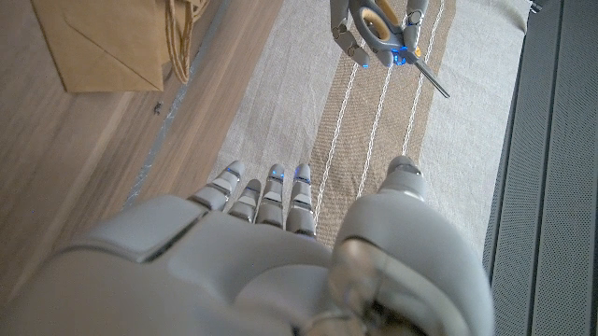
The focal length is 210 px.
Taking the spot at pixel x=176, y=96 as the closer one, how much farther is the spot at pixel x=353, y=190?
~12.3in
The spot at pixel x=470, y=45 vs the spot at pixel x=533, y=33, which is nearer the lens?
the spot at pixel x=470, y=45
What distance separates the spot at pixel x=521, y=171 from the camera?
~48.7in
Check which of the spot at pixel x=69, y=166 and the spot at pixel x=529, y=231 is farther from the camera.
the spot at pixel x=529, y=231
